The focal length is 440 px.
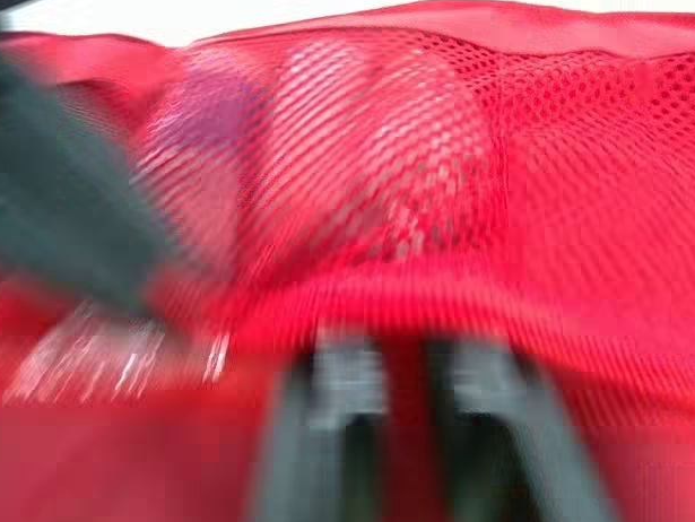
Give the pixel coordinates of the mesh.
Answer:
(436, 140)

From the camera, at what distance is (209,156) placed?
101 mm

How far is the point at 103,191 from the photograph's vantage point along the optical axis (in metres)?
0.080

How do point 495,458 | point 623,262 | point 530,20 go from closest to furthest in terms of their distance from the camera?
point 495,458, point 623,262, point 530,20

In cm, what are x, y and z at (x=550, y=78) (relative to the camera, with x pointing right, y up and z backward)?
(5.1, 4.5, -10.8)

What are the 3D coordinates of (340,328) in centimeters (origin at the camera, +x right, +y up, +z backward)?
(-0.1, -1.0, -6.4)

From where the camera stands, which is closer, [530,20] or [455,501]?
[455,501]

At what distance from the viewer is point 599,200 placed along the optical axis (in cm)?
9.1

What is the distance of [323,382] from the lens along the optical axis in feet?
0.203

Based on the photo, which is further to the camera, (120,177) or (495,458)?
(120,177)

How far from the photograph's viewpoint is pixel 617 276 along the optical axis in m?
0.080

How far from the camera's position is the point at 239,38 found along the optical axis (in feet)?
0.407

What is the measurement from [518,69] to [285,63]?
59 millimetres

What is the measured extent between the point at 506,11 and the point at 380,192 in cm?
8.3

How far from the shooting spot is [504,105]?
0.104 metres

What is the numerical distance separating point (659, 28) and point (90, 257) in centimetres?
15.2

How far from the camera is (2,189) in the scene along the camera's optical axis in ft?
0.231
